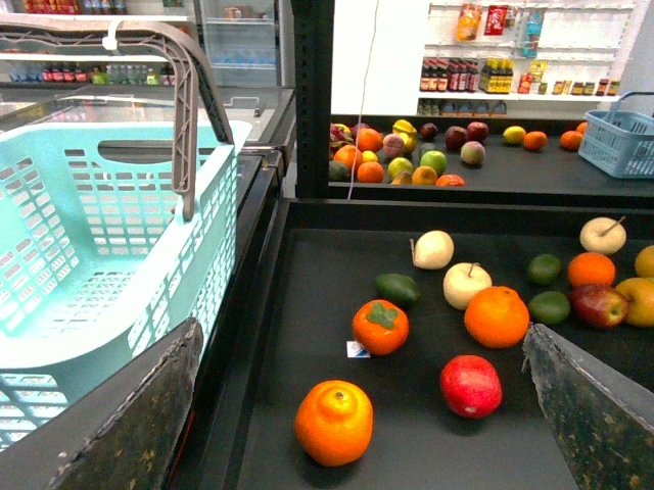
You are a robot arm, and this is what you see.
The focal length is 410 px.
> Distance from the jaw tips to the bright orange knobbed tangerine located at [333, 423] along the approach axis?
21.7 cm more.
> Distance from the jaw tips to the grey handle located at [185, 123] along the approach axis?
19.3 cm more.
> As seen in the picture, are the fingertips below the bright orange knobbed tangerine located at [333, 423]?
No.
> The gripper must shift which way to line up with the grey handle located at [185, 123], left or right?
Left!
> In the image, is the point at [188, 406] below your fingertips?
Yes.
